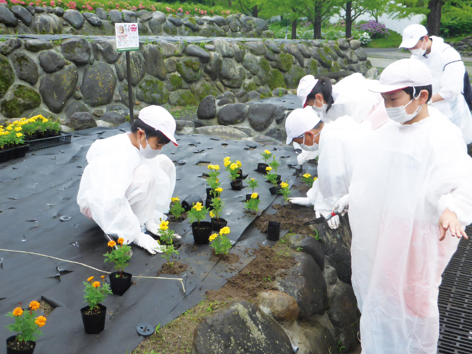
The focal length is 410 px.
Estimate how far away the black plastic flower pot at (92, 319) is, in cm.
225.4
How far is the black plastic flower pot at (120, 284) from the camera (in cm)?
260.2
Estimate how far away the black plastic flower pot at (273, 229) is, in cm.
332.8
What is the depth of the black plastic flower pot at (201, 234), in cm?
319.7
